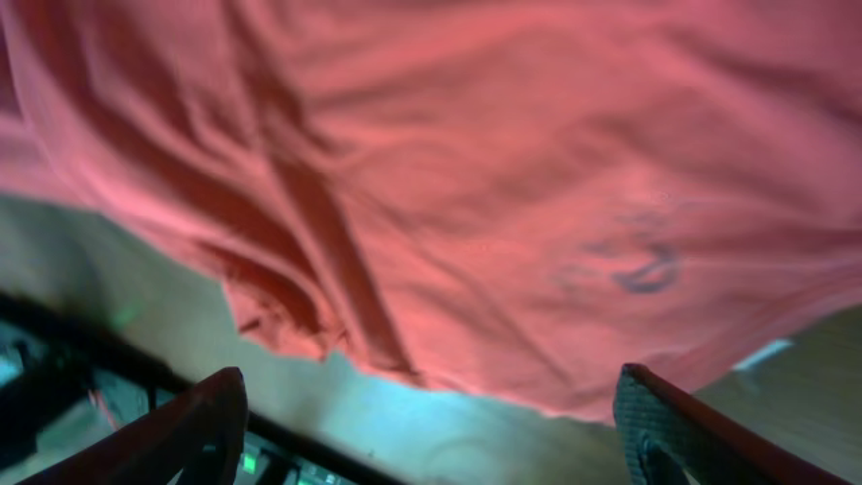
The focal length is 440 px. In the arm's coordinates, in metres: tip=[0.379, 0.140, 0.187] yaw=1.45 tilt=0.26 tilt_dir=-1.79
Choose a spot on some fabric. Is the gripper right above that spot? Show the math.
Fabric: pixel (507, 196)
Going straight down, the gripper lands at: (512, 175)
Gap right in the picture ≈ -0.002 m
Gap up in the picture ≈ -0.013 m
Picture right, in the arm's axes = (cos(yaw), sin(yaw)) = (cos(1.45), sin(1.45)) = (0.121, 0.993)
Picture up, in the arm's axes = (-sin(yaw), cos(yaw)) = (-0.993, 0.121)
Move = gap right · picture right + gap up · picture up = -0.002 · (0.121, 0.993) + (-0.013) · (-0.993, 0.121) = (0.013, -0.004) m
New position = tip + move = (0.379, 0.140) + (0.013, -0.004) = (0.392, 0.136) m
Distance to move = √(0.013² + (-0.004)²) = 0.014 m
Lined up (within 0.02 m)? 0.014 < 0.02, so yes
